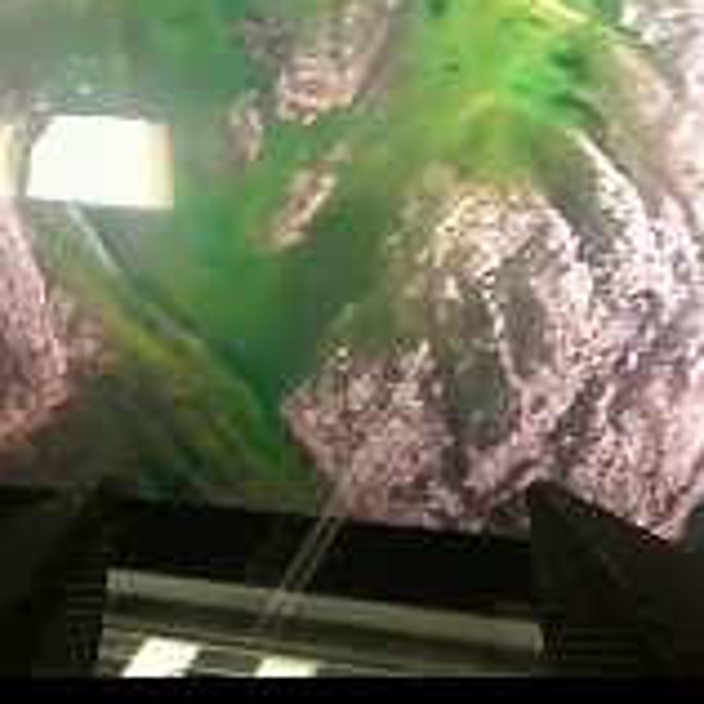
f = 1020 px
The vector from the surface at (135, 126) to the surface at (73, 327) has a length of 3.6 in.
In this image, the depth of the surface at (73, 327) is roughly 16.6 in.
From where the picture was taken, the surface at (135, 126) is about 15.0 in away.
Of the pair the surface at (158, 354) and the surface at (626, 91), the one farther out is the surface at (158, 354).
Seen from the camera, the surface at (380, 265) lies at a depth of 15.1 in.
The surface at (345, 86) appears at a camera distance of 14.1 in.
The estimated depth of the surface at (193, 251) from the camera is 15.6 in.
